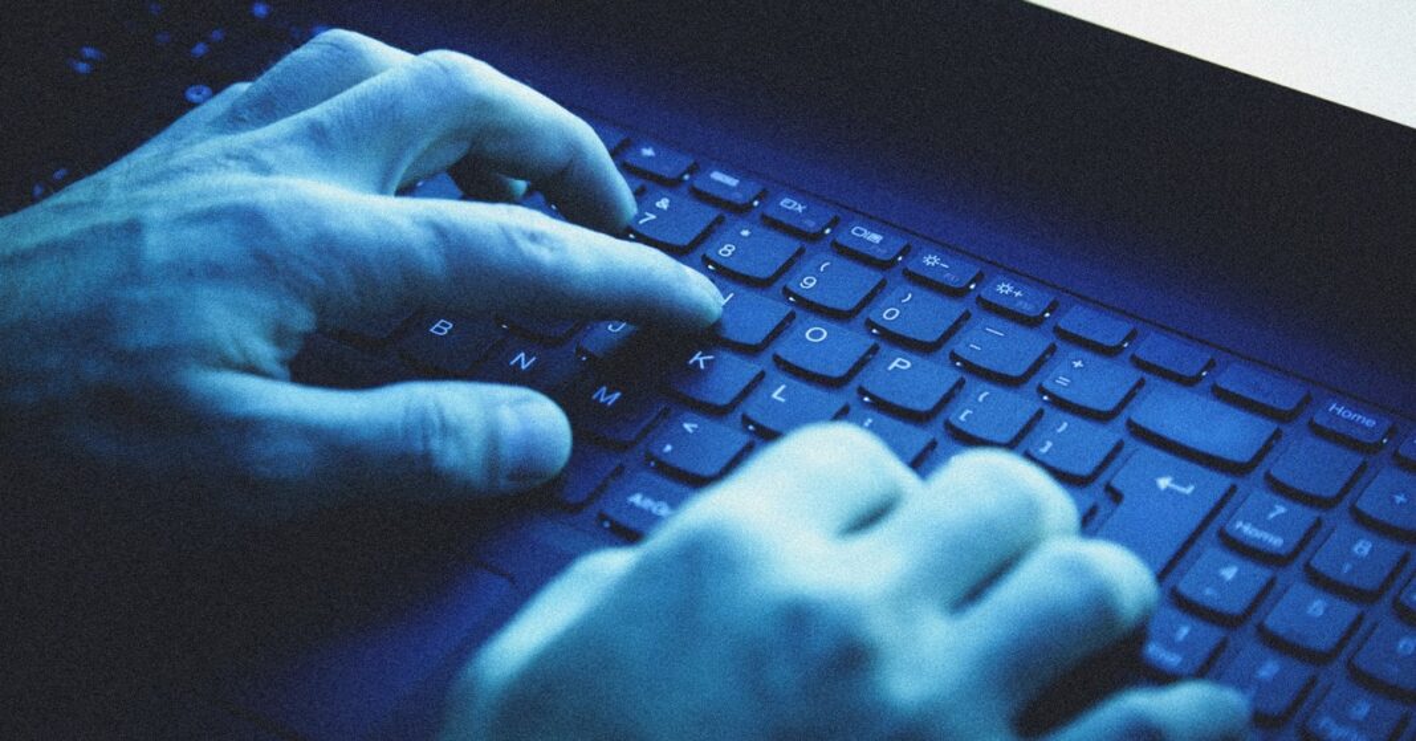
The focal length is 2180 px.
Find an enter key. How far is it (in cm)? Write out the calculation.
Pixel: (1162, 507)
Edges: (1121, 542), (1204, 469)
Apparent size = √((1204 - 1121)² + (542 - 469)²) = 111 px
True size ≈ 2.1 cm
Distance = focal length × true size / apparent size = 2180 × 2.1 / 111 = 41.2 cm
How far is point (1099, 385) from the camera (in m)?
0.441
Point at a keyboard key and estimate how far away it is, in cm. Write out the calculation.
Pixel: (1203, 427)
Edges: (1131, 407), (1268, 447)
Apparent size = √((1268 - 1131)² + (447 - 407)²) = 143 px
True size ≈ 2.8 cm
Distance = focal length × true size / apparent size = 2180 × 2.8 / 143 = 42.7 cm
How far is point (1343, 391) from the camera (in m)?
0.442
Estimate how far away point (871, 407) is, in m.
0.439
